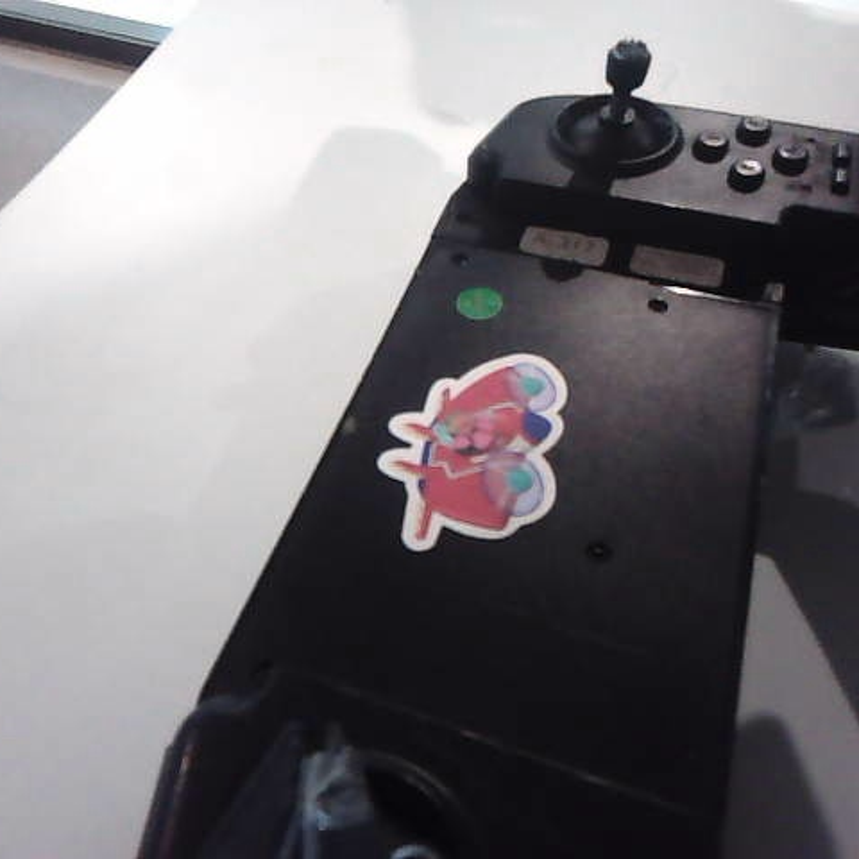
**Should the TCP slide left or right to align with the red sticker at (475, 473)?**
Right

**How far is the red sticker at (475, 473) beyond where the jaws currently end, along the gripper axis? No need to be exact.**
~0.07 m

